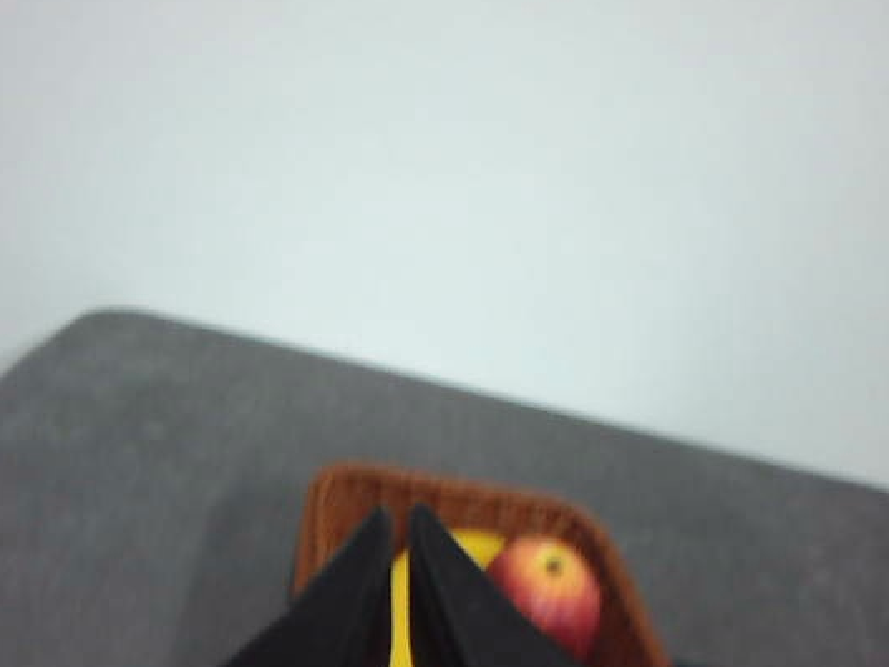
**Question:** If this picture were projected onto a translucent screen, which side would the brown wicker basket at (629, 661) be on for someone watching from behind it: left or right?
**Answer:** Left.

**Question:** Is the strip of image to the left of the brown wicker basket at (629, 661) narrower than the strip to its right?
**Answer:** No.

